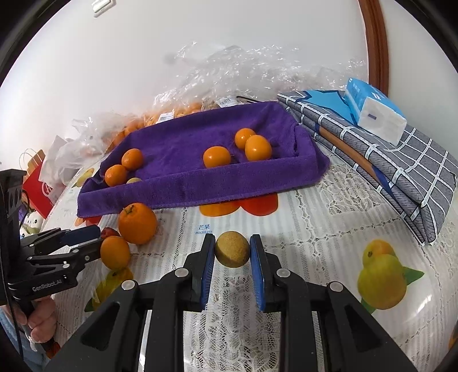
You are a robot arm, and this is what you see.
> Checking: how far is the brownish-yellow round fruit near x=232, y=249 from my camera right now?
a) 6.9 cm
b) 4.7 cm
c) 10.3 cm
c
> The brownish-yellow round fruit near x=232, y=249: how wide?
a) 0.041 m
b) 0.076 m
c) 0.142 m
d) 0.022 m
d
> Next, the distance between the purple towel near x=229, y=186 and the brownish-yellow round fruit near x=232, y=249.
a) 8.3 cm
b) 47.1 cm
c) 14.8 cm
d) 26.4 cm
a
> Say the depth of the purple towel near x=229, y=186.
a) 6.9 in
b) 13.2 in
a
